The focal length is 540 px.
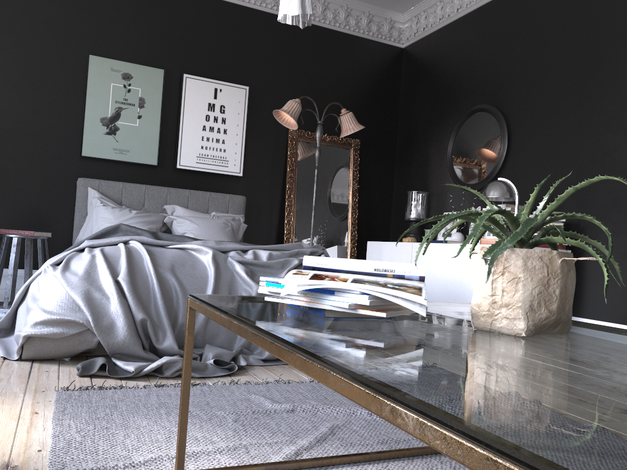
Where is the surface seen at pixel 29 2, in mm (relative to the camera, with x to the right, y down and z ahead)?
(-2839, -2428, 5419)

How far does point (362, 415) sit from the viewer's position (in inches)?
94.1

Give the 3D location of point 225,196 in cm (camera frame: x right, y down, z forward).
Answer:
(-100, -56, 614)

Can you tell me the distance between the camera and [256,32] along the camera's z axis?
6420mm

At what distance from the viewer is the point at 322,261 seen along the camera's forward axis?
56.2 inches

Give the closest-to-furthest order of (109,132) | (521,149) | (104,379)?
(104,379), (521,149), (109,132)

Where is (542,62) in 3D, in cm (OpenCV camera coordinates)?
(215, -173, 510)

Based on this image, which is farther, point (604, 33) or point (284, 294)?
point (604, 33)

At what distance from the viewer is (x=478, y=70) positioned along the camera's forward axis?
5.90m

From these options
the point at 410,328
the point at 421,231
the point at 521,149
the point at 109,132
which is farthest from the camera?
the point at 421,231

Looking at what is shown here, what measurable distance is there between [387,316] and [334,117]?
599 centimetres

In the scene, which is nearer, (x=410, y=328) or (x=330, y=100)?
(x=410, y=328)

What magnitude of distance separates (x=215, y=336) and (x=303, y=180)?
3585 mm

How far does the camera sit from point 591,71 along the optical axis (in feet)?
15.1

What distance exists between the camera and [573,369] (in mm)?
838

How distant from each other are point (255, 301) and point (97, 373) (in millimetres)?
1623

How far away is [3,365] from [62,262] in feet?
2.55

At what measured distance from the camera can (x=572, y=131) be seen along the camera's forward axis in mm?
4734

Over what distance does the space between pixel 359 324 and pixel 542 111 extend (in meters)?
4.57

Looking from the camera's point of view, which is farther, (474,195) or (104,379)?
(474,195)

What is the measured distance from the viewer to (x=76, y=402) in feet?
7.56

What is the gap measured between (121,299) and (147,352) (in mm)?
333

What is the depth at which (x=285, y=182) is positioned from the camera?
661 cm
